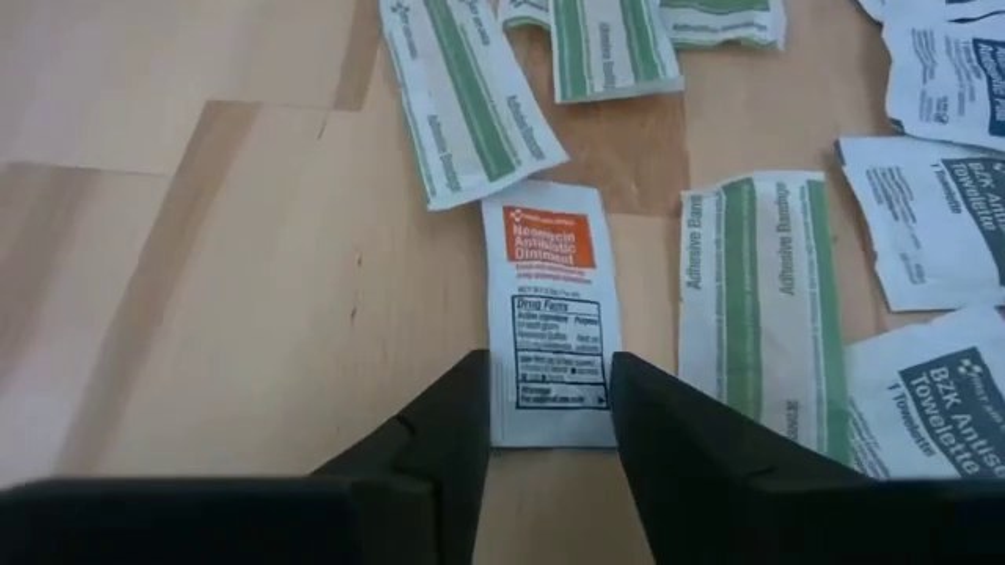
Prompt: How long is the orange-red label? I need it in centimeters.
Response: 1.9 cm

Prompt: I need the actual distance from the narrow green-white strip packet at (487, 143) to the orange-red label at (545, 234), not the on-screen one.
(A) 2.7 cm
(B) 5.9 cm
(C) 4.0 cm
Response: (A) 2.7 cm

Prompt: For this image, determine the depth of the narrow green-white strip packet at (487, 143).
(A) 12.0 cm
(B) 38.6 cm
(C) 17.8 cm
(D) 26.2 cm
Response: (A) 12.0 cm

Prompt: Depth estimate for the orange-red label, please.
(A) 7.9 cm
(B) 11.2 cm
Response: (B) 11.2 cm

